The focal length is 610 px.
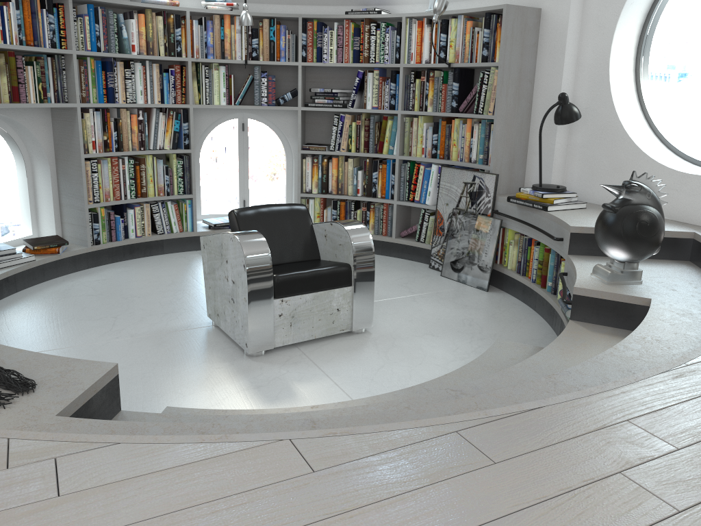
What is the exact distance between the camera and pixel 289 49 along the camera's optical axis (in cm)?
525

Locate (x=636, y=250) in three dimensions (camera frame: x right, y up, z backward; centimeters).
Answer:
(139, -3, -294)

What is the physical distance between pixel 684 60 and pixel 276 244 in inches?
1278

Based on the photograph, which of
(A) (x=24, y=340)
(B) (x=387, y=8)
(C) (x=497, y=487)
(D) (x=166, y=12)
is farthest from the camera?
(B) (x=387, y=8)

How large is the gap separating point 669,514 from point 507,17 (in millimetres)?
3884

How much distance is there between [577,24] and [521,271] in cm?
179

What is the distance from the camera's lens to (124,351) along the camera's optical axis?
3346 millimetres

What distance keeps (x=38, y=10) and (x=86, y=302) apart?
6.77 feet

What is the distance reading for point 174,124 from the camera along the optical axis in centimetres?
515

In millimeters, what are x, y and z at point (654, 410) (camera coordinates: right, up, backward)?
(732, -398, -1459)

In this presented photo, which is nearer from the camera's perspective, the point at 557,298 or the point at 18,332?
the point at 18,332

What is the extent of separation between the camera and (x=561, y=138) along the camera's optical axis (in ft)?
14.6

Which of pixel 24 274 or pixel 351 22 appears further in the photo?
pixel 351 22

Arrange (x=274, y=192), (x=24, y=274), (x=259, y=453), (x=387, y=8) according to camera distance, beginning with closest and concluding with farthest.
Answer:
(x=259, y=453), (x=24, y=274), (x=387, y=8), (x=274, y=192)

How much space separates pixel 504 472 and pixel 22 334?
321cm

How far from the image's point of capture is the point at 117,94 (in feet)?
15.9

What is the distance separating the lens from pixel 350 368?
10.5ft

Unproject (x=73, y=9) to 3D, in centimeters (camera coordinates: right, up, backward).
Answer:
(-204, 173, -447)

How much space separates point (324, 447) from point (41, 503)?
1.74 ft

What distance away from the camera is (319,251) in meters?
3.86

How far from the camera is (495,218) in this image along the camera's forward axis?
4499mm

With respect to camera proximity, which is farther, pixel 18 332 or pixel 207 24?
pixel 207 24

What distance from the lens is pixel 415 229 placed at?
5.31 meters
